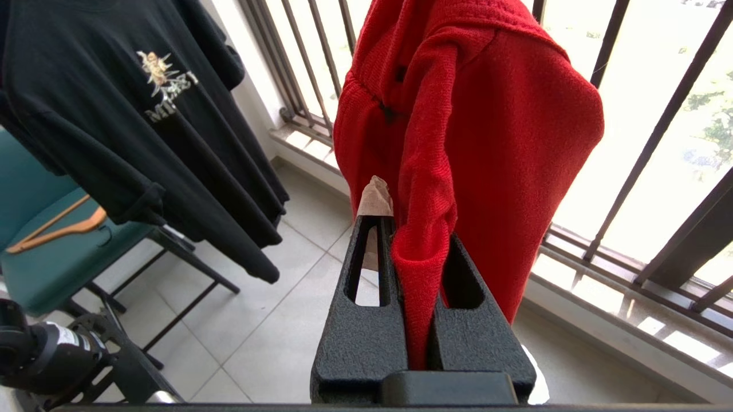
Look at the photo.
For the point at (647, 170) and the point at (564, 374), whose distance to the camera is larger? the point at (564, 374)
For the point at (672, 304) and the point at (705, 37), whose distance to the camera is larger? the point at (672, 304)
Looking at this photo, what's the depth of the point at (704, 139)? approx. 66.7 cm
How much distance separates the camera from the point at (195, 221)? approx. 72.5 cm
how far away is the point at (295, 375) from the camera in this shot approx. 133.6 cm
How far is the point at (705, 37) away from the point at (672, 304)? approx. 67.4 cm
Could you work out the distance between the point at (195, 221) and the point at (647, 170)? approx. 93.3 cm
